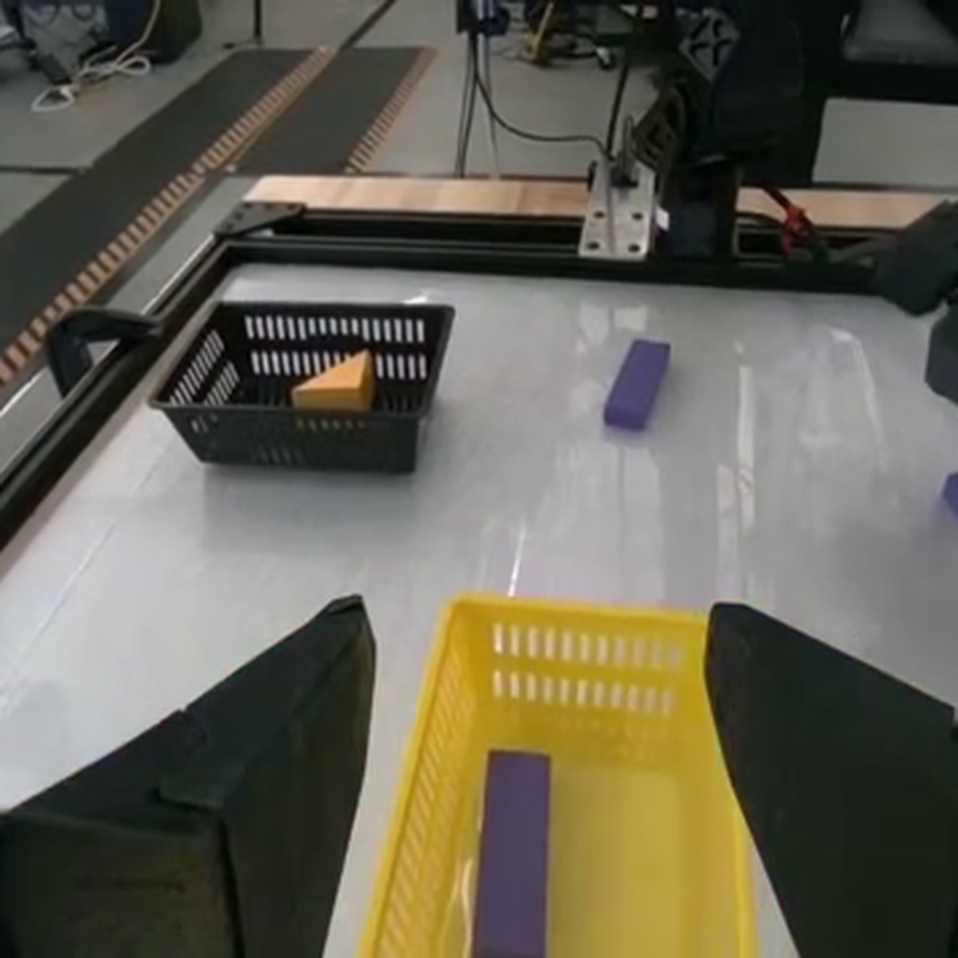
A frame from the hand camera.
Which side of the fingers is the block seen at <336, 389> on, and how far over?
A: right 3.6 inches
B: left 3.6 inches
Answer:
B
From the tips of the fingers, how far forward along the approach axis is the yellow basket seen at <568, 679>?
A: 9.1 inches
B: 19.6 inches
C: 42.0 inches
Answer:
A
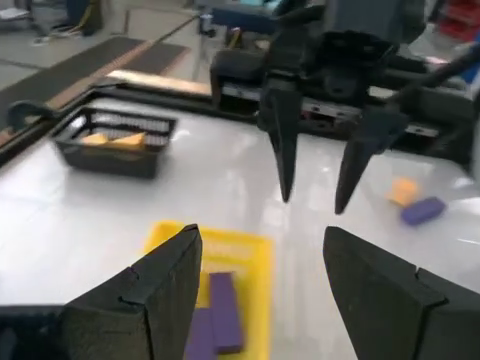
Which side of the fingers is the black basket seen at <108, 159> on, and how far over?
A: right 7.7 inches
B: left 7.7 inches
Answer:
B
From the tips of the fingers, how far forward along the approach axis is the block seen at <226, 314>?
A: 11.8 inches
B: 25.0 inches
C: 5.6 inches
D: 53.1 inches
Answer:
C
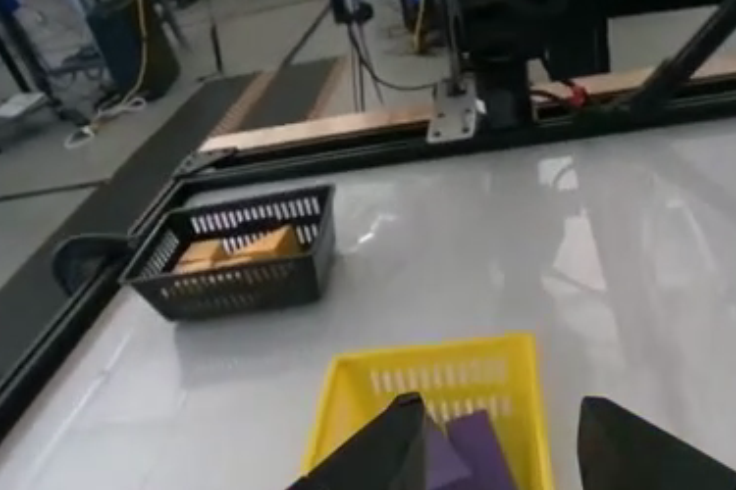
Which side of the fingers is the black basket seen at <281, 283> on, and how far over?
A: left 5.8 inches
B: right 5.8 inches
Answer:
A
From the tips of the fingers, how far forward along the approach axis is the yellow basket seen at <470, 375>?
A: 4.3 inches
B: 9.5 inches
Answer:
B
